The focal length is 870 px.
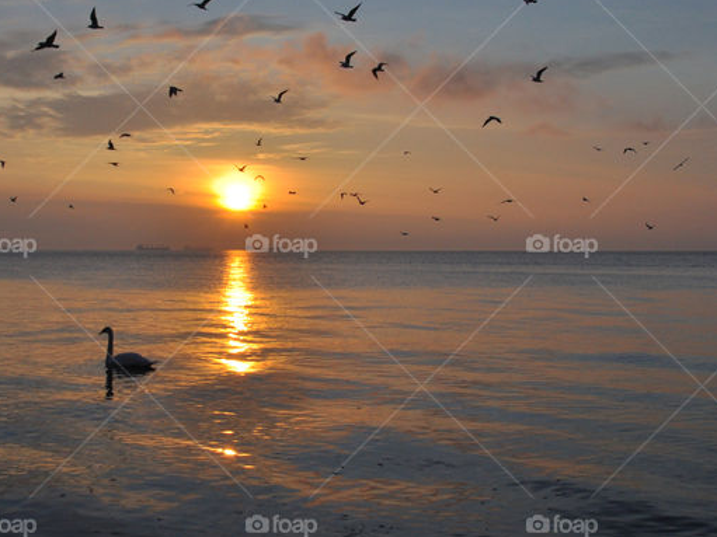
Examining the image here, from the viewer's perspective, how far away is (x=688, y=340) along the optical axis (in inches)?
2065

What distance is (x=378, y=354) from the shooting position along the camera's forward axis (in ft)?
144

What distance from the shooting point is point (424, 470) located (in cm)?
2158

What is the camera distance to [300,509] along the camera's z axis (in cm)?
1802

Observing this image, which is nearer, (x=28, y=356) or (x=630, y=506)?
(x=630, y=506)

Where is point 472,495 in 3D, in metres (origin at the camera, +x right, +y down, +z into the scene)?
(2.45, 5.01, 19.61)

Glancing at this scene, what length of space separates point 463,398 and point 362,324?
3005 centimetres

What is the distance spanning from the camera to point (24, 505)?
17600 mm

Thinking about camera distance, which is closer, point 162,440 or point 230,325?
point 162,440

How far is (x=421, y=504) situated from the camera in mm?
18873

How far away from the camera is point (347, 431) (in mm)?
25661

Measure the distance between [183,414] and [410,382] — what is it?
34.9 feet

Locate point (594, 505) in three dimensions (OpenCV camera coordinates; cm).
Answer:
(498, 509, 1941)

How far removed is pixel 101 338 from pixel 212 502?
3174 centimetres

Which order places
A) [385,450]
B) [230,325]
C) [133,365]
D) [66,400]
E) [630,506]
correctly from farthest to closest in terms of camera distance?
1. [230,325]
2. [133,365]
3. [66,400]
4. [385,450]
5. [630,506]

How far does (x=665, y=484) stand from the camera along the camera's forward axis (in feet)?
70.2

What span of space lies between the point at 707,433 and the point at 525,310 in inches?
1830

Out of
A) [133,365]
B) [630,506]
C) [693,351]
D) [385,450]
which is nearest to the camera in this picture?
[630,506]

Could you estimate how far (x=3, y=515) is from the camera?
16962mm

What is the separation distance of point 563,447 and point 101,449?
40.9ft

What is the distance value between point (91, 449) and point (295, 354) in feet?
69.6

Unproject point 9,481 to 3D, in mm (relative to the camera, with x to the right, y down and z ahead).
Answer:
(-7985, 4899, 19180)

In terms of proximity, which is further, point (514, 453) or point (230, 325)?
point (230, 325)
